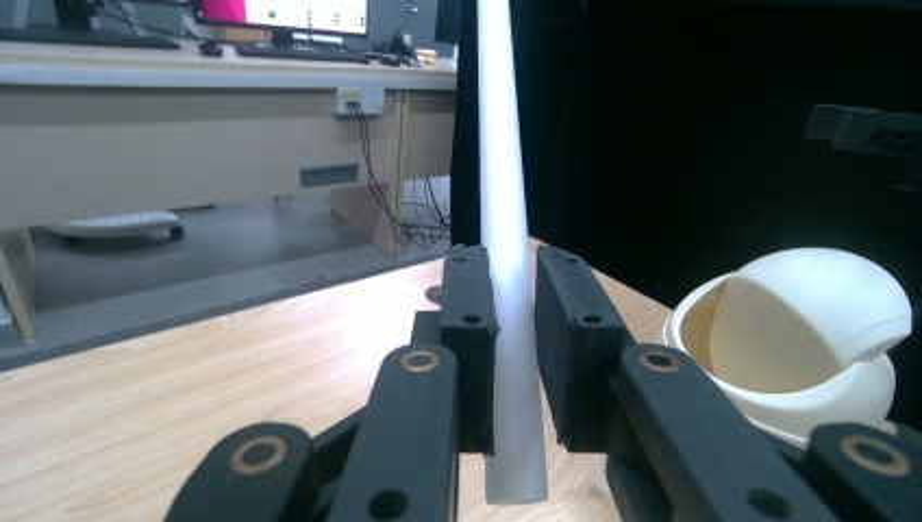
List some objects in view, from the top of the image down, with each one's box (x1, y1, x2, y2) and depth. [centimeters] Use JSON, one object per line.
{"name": "black keyboard", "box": [0, 26, 180, 50], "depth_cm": 126.4}
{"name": "black computer mouse", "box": [198, 41, 224, 57], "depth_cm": 137.9}
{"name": "black keyboard", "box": [235, 44, 370, 63], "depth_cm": 156.2}
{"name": "white desk", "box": [0, 44, 454, 337], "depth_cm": 117.0}
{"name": "white power outlet", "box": [333, 87, 363, 115], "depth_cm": 151.4}
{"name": "white power outlet", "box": [361, 87, 385, 115], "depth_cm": 157.3}

